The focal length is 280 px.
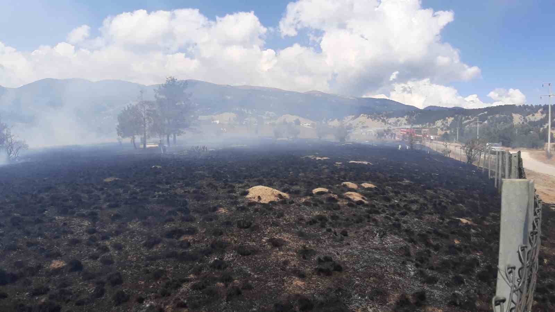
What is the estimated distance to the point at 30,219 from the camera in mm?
23469

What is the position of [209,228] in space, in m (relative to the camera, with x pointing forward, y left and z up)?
(21.42, 5.13, -5.50)

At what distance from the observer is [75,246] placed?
752 inches

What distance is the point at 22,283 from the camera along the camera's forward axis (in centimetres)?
1467

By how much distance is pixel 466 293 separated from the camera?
1435cm

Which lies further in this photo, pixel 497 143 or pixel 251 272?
pixel 497 143

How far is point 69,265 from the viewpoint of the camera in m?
16.3

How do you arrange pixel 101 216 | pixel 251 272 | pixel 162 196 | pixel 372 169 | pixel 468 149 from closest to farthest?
1. pixel 251 272
2. pixel 101 216
3. pixel 162 196
4. pixel 372 169
5. pixel 468 149

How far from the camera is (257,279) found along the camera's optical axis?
15164 mm

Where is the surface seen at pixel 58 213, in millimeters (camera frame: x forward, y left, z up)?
(24953, 19307, -5091)

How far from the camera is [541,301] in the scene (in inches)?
542

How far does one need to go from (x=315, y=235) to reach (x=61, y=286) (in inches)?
598

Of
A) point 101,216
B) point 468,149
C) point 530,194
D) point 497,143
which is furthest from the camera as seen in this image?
point 497,143

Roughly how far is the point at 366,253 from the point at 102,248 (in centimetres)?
1721

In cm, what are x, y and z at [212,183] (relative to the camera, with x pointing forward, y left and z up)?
(3478, 799, -339)

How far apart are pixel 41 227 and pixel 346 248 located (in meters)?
22.9

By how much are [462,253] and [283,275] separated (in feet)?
41.0

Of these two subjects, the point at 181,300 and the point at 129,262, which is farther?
the point at 129,262

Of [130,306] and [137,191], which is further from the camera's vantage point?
[137,191]

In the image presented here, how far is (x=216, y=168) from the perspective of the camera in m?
48.2

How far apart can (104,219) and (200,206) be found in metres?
7.79

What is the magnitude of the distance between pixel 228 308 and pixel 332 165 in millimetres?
40519

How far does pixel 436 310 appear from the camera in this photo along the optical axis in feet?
42.8
